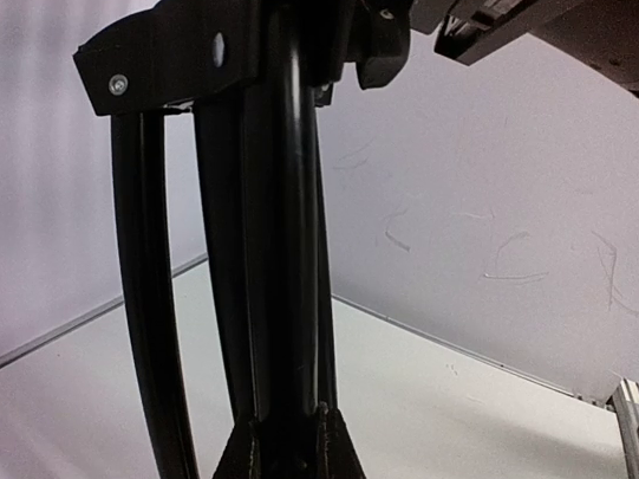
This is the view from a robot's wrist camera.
The distance between the camera and the point at [452, 412] comes out to 44.4cm.
The camera is separated from the point at [91, 263] by 44.6cm.
Measured point to point, the point at [452, 412] and the point at [598, 322] are 27.2cm apart.
The camera is separated from the point at [396, 47] by 8.3cm.
The distance between the camera and the point at [13, 452] comes out to 25.1cm.
